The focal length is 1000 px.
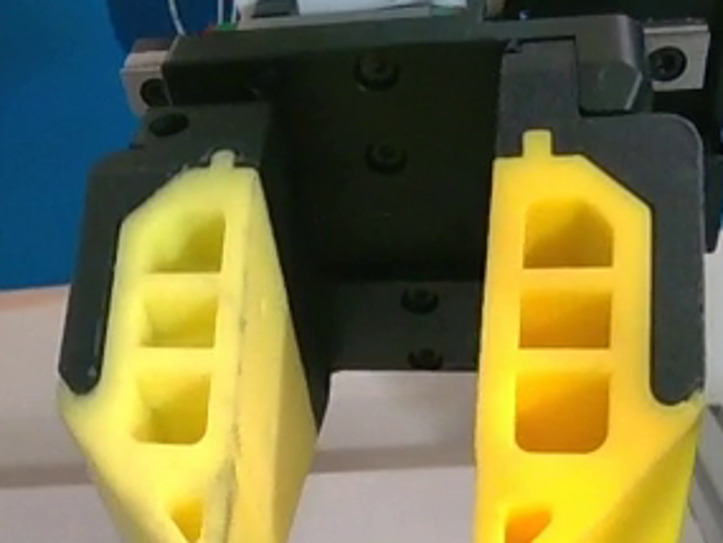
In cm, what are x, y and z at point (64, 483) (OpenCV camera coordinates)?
(-22.7, 16.1, 73.6)

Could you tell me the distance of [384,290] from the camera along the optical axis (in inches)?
6.87

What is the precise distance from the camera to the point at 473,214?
0.537 feet

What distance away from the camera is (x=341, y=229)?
168 millimetres

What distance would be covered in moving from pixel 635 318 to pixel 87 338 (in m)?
0.068

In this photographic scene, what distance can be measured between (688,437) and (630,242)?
25 mm

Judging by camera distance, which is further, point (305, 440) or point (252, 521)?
point (305, 440)

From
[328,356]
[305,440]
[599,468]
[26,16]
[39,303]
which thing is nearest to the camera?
[599,468]

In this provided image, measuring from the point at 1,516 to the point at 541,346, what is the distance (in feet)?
1.986

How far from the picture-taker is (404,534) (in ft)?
1.881

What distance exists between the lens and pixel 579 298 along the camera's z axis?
4.78 inches

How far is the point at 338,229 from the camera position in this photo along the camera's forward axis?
0.168 metres

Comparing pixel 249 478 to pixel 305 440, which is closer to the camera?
pixel 249 478

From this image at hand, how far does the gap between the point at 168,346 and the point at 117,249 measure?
0.015 m

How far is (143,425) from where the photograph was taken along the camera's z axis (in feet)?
0.408

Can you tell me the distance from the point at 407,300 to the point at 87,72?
56.8cm

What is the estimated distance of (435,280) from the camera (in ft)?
0.566

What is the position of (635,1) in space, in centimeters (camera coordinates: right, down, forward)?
(3.9, -3.9, 15.2)

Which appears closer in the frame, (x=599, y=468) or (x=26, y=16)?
(x=599, y=468)

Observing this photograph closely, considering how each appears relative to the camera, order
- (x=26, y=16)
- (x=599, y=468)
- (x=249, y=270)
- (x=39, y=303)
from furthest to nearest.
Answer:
(x=39, y=303), (x=26, y=16), (x=249, y=270), (x=599, y=468)

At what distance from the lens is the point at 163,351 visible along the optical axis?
126 millimetres

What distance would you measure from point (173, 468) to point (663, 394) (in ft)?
0.189

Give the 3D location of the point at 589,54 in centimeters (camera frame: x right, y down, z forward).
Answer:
(3.0, -2.9, 14.1)
